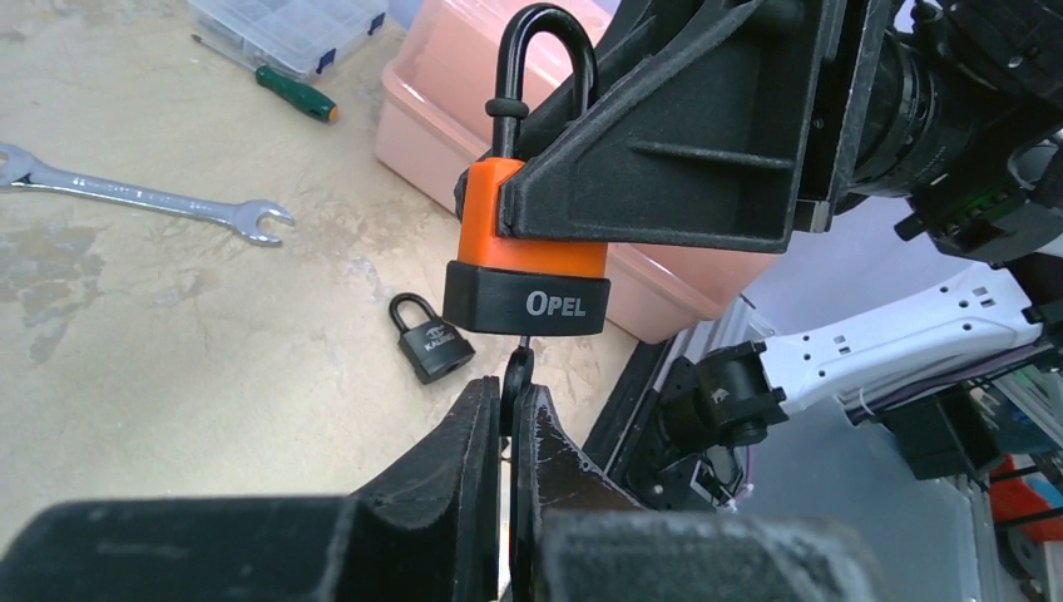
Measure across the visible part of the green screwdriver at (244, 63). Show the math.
True span ≈ 17.1 cm
Opposite edges: (192, 34), (337, 117)
Apparent span = sqrt((337 - 192)^2 + (117 - 34)^2) = 167 px
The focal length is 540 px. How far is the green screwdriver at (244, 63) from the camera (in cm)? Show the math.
Distance from the camera = focal length * true span / apparent span = 540 * 17.1 / 167 = 55.3 cm
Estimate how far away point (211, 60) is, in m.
0.560
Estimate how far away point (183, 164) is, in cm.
48.5
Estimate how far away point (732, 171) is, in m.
0.149
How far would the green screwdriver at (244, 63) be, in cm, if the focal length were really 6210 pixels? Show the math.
Distance from the camera = focal length * true span / apparent span = 6210 * 17.1 / 167 = 635.9 cm
